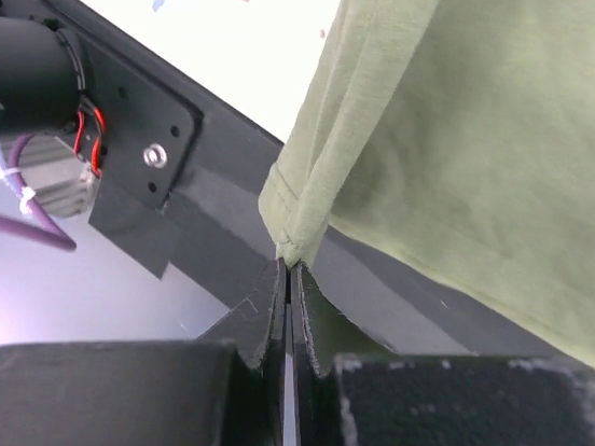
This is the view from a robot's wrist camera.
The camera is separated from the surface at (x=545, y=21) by 6.5 inches.
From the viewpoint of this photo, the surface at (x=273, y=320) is 3.6 inches away.
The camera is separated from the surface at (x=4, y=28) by 8.3 inches.
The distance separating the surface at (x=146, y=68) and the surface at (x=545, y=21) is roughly 7.9 inches.
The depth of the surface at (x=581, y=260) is 7.4 inches.
